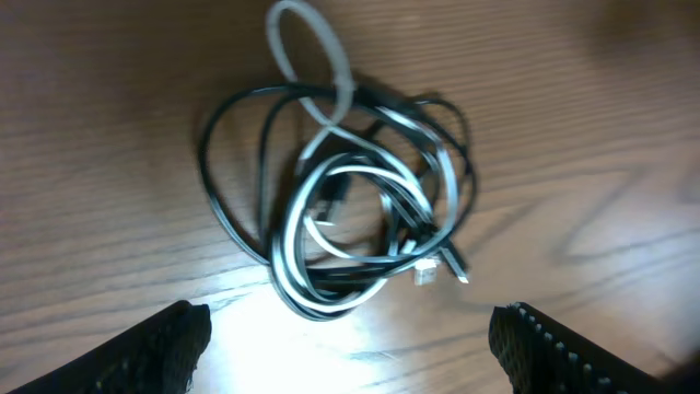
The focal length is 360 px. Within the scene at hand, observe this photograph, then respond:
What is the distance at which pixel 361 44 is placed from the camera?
0.193 meters

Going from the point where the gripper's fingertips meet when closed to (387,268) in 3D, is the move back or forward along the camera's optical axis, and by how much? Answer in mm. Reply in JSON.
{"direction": "forward", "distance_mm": 101}

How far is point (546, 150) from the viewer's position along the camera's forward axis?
0.797 ft

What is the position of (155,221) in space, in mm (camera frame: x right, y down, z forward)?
(-95, 12, 171)

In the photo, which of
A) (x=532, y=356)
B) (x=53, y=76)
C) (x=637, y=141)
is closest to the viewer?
(x=532, y=356)

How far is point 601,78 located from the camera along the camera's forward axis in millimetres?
252

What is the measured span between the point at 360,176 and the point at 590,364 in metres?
0.148

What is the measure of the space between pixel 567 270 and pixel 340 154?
19.9 centimetres

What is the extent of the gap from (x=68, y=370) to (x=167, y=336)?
22 mm

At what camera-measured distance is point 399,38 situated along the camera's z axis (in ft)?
0.656

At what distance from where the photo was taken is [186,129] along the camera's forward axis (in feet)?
0.559

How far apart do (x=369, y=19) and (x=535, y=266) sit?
0.199 metres

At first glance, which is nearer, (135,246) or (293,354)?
(135,246)

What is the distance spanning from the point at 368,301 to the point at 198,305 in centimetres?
9.4

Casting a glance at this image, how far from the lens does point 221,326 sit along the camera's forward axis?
0.187 m

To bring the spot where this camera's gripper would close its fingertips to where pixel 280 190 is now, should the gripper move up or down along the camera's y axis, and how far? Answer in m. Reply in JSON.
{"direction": "up", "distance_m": 0.037}

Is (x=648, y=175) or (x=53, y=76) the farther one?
(x=648, y=175)

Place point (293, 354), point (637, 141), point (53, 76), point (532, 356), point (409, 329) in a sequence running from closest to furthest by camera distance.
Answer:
point (532, 356)
point (53, 76)
point (293, 354)
point (409, 329)
point (637, 141)

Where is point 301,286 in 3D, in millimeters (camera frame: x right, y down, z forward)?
(-26, 45, 180)

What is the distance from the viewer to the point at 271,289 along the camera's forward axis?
19.3 centimetres

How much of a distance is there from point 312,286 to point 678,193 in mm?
316

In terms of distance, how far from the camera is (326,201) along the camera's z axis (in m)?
0.195

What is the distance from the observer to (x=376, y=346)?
0.218 metres

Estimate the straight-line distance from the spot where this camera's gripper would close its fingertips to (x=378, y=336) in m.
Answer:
0.134

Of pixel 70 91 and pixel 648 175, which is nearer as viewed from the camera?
pixel 70 91

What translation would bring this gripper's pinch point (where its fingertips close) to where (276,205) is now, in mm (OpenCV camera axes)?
(-39, -30, 93)

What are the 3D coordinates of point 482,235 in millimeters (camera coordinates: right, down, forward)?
(86, 25, 234)
